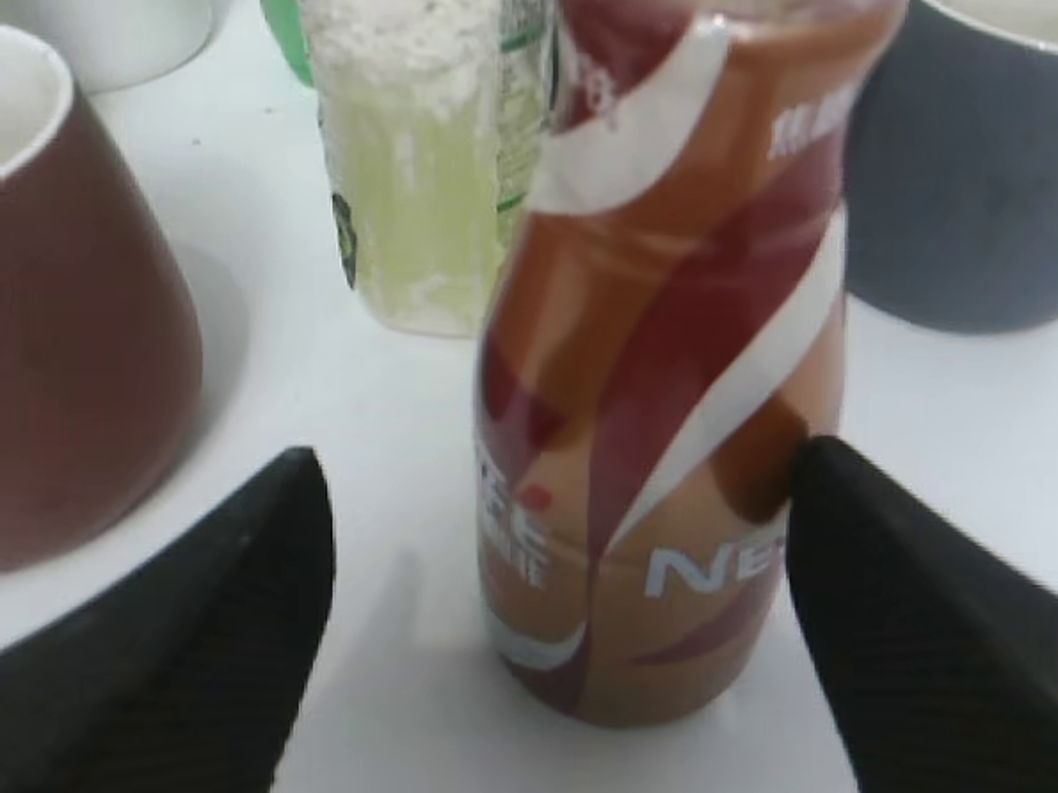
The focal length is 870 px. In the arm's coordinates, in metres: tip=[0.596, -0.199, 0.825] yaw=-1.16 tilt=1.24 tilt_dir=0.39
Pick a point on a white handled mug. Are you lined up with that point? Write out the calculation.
White handled mug: pixel (120, 6)
Where the gripper would land, going straight down: (564, 517)
Gap right in the image ~ -0.152 m
Gap up in the image ~ 0.241 m
Image right, in the arm's axes = (cos(yaw), sin(yaw)) = (cos(-1.16), sin(-1.16)) = (0.399, -0.917)
Image up, in the arm's axes = (-sin(yaw), cos(yaw)) = (0.917, 0.399)
Move = gap right * image right + gap up * image up = -0.152 * (0.399, -0.917) + 0.241 * (0.917, 0.399) = (0.160, 0.236) m
New position = tip + move = (0.596, -0.199) + (0.160, 0.236) = (0.756, 0.037) m
Length of the move = sqrt(0.160**2 + 0.236**2) = 0.285 m
Lined up (within 0.02 m)? 0.285 >= 0.02, so no
